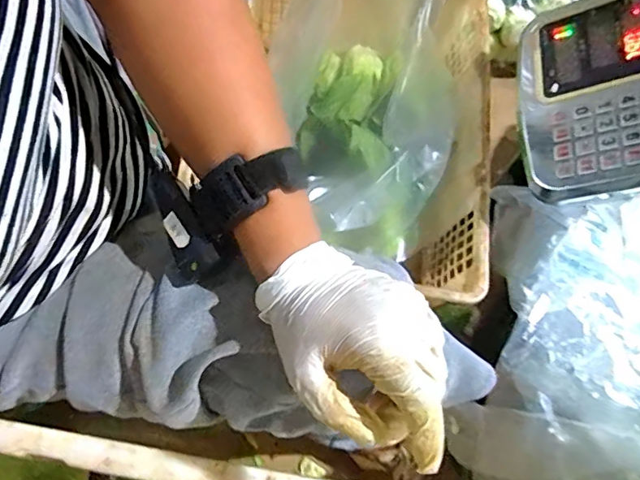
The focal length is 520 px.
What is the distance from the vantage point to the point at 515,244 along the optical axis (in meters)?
0.675

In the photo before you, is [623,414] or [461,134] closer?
[623,414]

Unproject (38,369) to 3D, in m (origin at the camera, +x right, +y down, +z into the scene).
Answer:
(-0.209, 0.096, 0.357)

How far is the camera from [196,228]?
329mm

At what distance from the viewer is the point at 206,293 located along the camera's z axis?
336 mm

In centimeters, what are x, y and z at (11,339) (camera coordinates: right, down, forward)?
(-22.2, 7.2, 34.5)

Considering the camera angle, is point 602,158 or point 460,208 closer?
point 602,158

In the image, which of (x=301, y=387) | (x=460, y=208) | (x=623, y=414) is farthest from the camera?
(x=460, y=208)

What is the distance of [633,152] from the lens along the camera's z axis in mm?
537

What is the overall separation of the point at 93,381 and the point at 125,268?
3.30 inches

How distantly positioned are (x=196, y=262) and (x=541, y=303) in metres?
0.407

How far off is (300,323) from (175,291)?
0.339 ft

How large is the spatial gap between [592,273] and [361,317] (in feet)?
1.337

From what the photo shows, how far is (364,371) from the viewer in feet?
0.869

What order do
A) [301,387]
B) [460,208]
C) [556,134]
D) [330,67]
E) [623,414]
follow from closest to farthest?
[301,387] → [623,414] → [556,134] → [460,208] → [330,67]

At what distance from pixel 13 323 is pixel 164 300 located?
0.379 ft

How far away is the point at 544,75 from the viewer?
2.011 ft

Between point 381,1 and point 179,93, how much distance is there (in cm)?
55.2

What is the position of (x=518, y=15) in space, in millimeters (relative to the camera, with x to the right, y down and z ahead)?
(319, -364, 926)

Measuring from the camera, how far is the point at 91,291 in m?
0.355

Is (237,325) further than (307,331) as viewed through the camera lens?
Yes

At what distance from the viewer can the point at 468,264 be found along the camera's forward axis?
0.618 meters

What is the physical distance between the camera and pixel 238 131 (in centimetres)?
30.3
